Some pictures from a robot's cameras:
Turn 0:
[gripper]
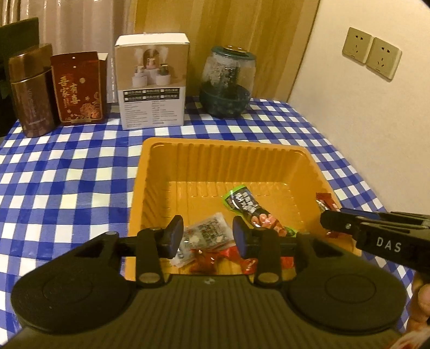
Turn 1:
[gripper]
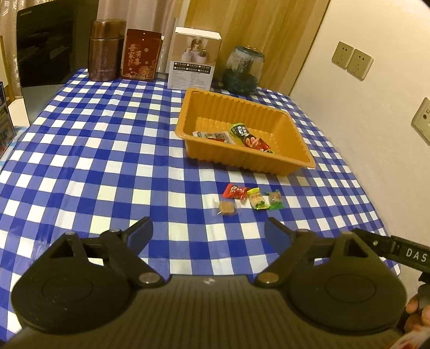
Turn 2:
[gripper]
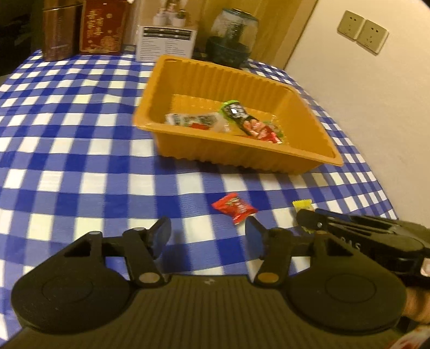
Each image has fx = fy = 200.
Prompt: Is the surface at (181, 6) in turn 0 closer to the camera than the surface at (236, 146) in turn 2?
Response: no

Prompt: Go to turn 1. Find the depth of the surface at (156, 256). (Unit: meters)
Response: roughly 0.236 metres

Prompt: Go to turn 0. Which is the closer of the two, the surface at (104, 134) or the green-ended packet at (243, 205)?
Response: the green-ended packet at (243, 205)

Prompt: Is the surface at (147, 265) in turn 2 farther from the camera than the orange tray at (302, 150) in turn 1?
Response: no

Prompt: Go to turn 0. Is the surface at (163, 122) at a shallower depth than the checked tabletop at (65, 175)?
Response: no

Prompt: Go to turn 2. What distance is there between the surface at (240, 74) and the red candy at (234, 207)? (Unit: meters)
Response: roughly 0.249 metres

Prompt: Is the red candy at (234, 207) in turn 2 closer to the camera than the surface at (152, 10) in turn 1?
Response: yes

